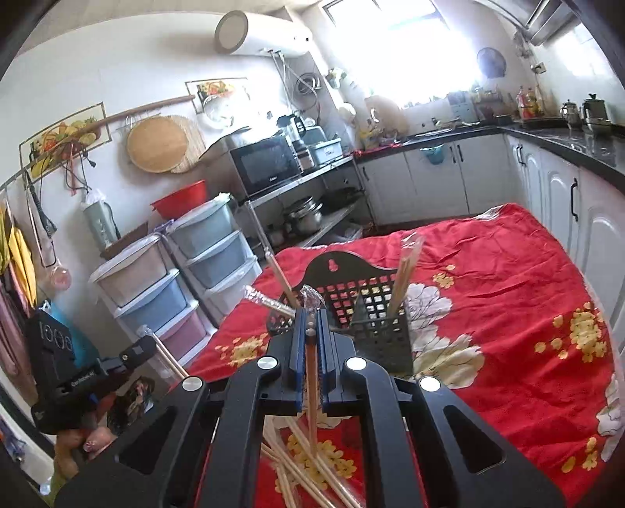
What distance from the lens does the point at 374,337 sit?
0.253 metres

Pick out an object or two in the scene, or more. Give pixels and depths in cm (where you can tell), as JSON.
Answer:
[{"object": "black mesh utensil holder", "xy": [367, 313]}, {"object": "red cloth", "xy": [508, 331], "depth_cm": 22.6}]

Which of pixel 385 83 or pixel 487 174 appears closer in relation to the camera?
pixel 487 174

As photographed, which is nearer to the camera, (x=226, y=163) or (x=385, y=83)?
(x=226, y=163)

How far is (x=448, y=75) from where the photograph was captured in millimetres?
1454

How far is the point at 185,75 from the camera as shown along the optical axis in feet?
3.688

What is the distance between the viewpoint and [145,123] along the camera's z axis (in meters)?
0.952

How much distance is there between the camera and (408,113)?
1869 millimetres

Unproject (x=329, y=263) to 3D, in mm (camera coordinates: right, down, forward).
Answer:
(25, 9, 312)

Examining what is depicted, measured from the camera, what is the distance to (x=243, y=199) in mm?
1138

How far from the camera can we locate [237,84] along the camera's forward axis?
4.753ft

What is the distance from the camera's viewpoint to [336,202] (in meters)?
1.847

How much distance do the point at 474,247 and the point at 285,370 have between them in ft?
1.596

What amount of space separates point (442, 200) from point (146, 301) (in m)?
1.986

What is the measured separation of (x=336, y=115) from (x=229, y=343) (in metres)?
2.177

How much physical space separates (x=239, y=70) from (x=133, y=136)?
1.088m

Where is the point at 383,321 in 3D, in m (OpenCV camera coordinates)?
(0.077, 0.068, 0.239)
